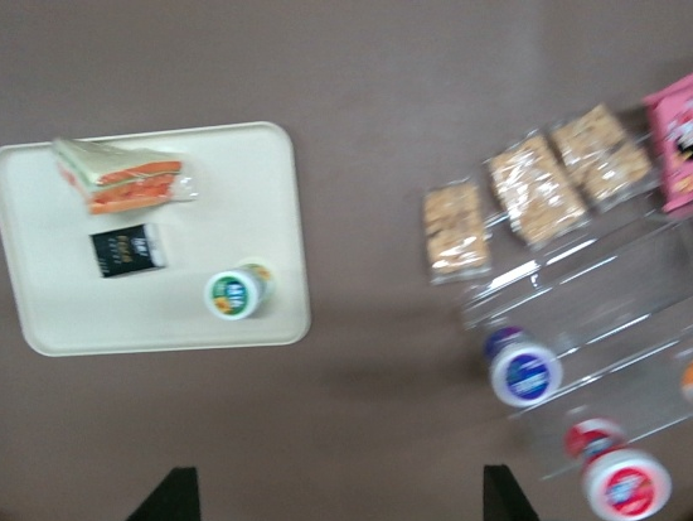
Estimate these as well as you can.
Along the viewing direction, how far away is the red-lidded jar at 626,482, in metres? About 0.374 metres.
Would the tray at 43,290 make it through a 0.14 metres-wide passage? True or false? False.
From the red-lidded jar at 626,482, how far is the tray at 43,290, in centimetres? About 69.1 centimetres.
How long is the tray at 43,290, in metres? About 0.386 metres.
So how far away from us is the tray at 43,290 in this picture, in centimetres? About 62.3 centimetres.
